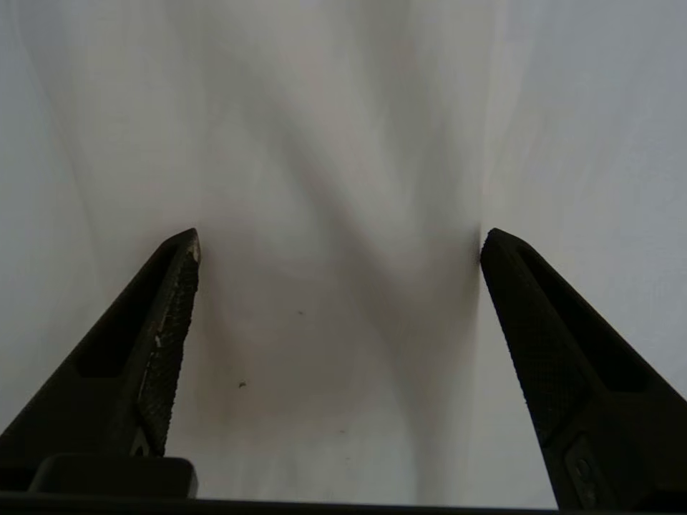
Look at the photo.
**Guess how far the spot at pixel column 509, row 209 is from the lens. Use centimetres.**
About 17.0 cm.

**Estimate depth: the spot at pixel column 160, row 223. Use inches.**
About 5.4 in.

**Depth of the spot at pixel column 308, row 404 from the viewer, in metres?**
About 0.157 m.

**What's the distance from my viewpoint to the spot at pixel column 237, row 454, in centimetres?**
About 15.4 cm.

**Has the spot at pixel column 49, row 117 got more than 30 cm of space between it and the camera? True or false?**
False.

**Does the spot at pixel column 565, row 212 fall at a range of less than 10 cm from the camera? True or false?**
False.

